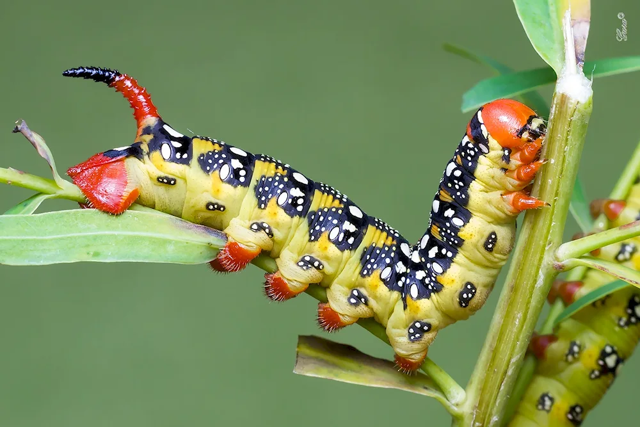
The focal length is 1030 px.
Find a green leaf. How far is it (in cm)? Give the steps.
Position in the image: (360, 368)
Edge pixels: (297, 350), (457, 409)
Size in the image = sqrt((457 - 297)^2 + (409 - 350)^2) = 171 px
Actual size: about 2.0 cm
Distance from the camera = focal length * actual size / size in the image = 1030 * 2.0 / 171 = 12.0 cm
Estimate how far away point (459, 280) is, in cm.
12.7
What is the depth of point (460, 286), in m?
0.13
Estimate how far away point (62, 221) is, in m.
0.12
